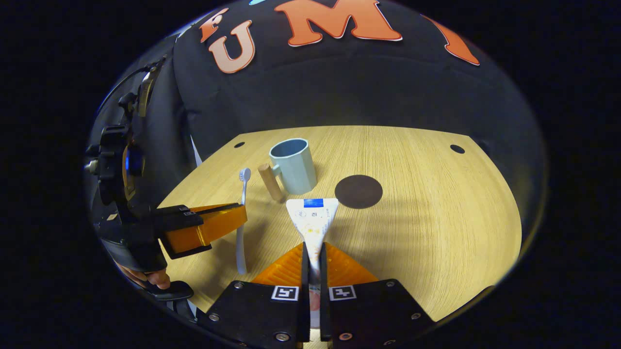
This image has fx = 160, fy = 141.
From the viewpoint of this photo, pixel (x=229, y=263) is 22 cm away.
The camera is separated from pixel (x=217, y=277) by 20 cm.
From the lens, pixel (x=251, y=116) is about 64 cm away.
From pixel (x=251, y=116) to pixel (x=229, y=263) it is 68 cm.
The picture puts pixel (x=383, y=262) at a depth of 18 cm.
